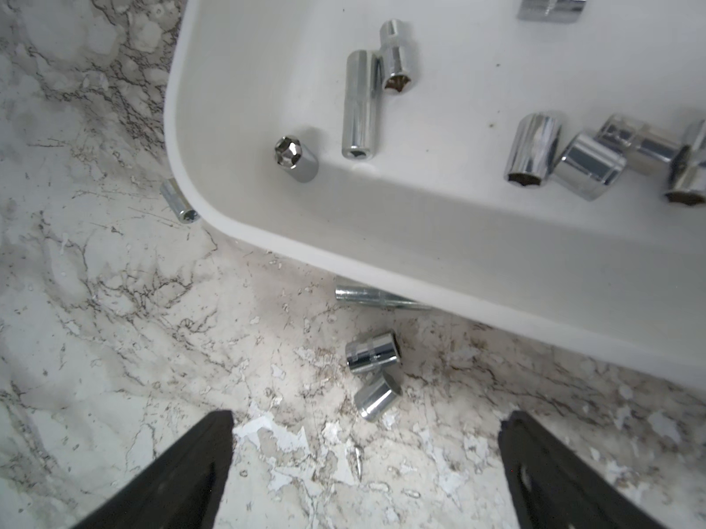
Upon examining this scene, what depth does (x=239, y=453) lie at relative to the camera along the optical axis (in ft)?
0.565

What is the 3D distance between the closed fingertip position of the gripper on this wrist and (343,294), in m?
0.073

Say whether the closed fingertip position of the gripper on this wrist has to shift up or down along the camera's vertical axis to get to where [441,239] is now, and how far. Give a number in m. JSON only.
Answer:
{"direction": "up", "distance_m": 0.062}

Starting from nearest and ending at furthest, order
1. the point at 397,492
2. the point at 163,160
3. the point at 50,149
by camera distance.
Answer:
1. the point at 397,492
2. the point at 163,160
3. the point at 50,149

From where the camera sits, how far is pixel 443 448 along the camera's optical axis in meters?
0.144

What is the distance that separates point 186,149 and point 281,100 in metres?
0.075

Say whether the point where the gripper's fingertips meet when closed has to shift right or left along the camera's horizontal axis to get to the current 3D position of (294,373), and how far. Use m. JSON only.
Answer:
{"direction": "left", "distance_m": 0.035}

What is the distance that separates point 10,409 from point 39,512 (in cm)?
7.0

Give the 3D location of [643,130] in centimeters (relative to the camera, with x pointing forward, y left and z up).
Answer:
(11.5, -11.5, 5.0)

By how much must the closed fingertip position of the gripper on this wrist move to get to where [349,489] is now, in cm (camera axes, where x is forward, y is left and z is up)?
(5.9, 0.4, -5.8)

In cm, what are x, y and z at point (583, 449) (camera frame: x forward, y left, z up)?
(12.9, -10.1, -7.6)

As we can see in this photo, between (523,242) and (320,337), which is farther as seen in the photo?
(320,337)

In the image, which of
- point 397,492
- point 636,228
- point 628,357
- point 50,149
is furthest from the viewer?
point 50,149

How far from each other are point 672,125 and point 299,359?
200 mm

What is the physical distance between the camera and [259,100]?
0.496 ft

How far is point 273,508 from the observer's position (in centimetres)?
16.5

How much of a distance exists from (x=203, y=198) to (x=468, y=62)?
0.139 metres

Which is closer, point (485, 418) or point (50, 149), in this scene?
point (485, 418)

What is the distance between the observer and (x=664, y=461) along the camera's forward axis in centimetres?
12.1

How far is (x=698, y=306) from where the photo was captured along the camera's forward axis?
11.8 centimetres

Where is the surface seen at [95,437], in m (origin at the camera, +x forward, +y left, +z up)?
(0.201, 0.171, -0.107)

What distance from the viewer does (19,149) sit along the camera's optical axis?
0.775 feet

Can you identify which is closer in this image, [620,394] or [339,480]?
[620,394]

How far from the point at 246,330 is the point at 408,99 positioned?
0.149 metres

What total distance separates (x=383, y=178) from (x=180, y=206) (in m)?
0.121

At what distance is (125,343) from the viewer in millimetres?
198

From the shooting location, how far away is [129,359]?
0.645ft
